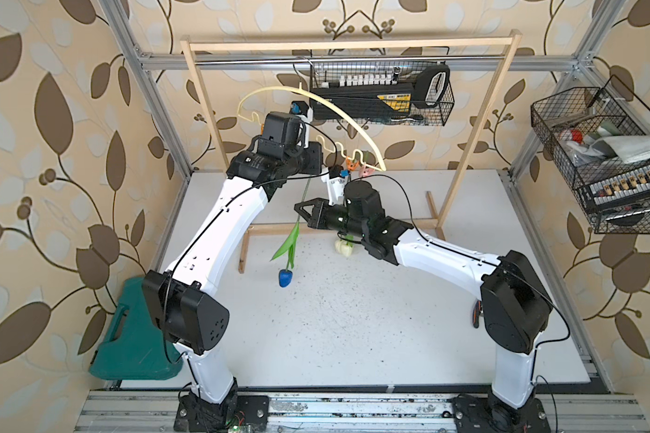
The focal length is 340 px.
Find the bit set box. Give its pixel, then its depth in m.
(649, 180), 0.663 m
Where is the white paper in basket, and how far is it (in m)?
(630, 148), 0.645 m
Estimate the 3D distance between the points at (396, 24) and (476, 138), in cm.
35.9
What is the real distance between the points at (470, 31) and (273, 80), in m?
0.542
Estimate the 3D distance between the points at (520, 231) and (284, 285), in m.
0.754
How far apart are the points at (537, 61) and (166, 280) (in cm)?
103.3
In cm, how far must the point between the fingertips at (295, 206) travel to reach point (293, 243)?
8.7
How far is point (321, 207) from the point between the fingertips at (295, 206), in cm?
11.3
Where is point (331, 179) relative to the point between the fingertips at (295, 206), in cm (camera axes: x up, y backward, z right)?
6.1, 5.9, 8.6
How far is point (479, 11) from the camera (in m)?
0.848
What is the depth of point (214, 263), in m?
0.476
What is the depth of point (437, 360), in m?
0.839
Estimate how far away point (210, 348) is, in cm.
50.3
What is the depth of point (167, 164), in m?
1.149
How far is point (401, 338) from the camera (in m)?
0.867
